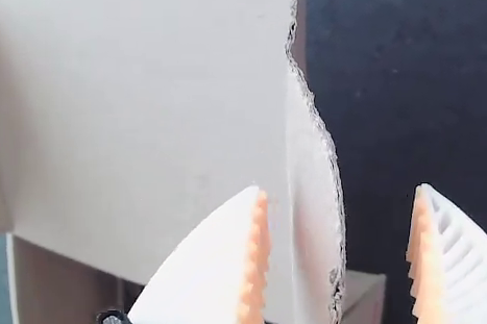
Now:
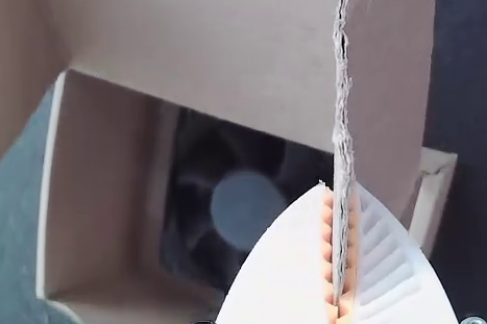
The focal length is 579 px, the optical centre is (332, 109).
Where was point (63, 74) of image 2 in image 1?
[9, 236]
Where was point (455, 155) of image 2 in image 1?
[383, 276]
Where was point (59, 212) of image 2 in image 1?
out of view
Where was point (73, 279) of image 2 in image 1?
out of view
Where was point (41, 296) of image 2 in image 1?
out of view
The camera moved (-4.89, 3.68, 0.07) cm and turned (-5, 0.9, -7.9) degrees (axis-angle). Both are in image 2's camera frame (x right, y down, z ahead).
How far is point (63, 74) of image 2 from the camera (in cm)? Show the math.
In image 1: (9, 236)
Lens distortion: too large to triangulate
Depth by eye ≈ 24.0 cm
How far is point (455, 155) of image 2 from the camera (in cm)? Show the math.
In image 1: (383, 276)
Lens distortion: too large to triangulate
Depth by eye ≈ 27.3 cm
